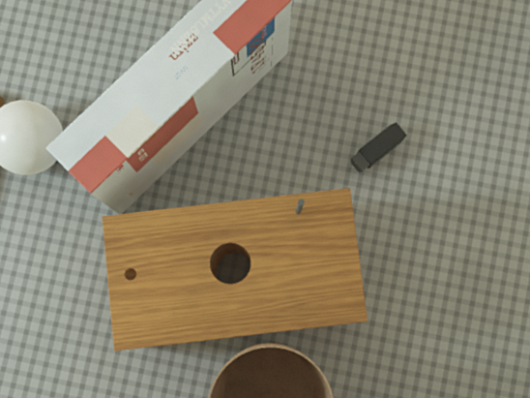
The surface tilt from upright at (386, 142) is 89 degrees.
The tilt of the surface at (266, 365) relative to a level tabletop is 0 degrees.
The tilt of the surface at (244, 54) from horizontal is 90 degrees.
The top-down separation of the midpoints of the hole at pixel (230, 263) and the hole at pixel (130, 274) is 6.9 centimeters.
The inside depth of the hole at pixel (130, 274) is 0.6 centimeters.
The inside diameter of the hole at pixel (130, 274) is 0.8 centimeters.
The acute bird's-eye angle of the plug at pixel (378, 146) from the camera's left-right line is 39 degrees.
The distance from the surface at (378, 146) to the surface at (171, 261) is 19.0 centimeters.
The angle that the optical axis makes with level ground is 81 degrees.
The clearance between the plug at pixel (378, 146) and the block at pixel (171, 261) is 3.0 centimeters.
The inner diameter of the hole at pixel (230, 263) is 2.9 centimeters.
